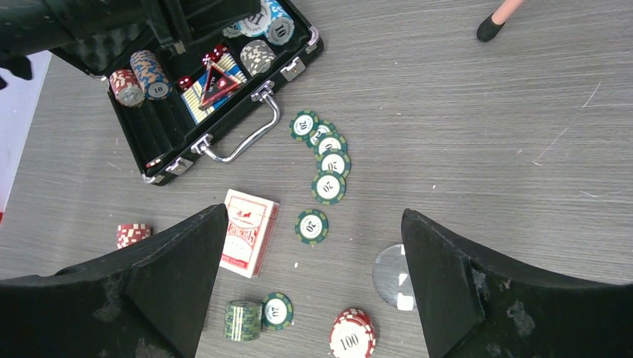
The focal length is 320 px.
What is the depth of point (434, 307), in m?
0.109
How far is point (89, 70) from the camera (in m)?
0.483
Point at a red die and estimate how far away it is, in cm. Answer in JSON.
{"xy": [185, 82], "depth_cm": 45.2}
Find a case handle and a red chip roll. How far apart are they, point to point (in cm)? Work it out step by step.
Case handle: at (262, 95), depth ~ 39.6 cm
Red chip roll: at (128, 93), depth ~ 47.2 cm
Difference in the image plane ~ 21.2 cm
Depth difference = 47.2 - 39.6 = 7.6 cm
Straight-line distance = sqrt(difference in the image plane**2 + depth difference**2) = sqrt(21.2**2 + 7.6**2) = 22.5 cm
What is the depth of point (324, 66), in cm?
41.1
